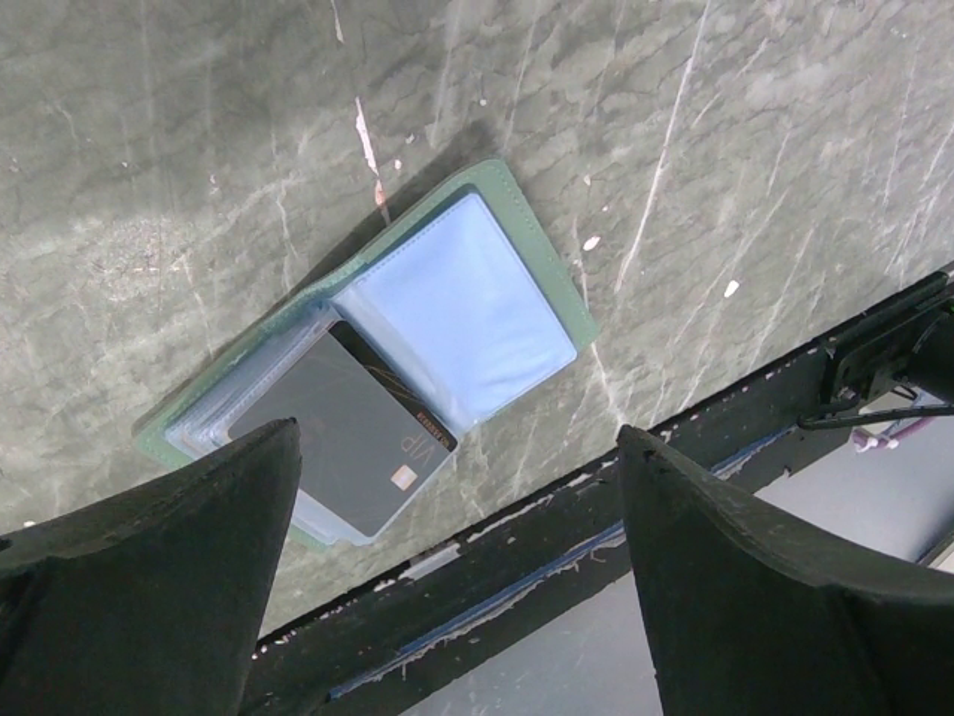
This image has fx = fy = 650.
- Euclidean distance, fingertips → the dark grey card seen at x=376, y=443? In metres, please.
- 0.104 m
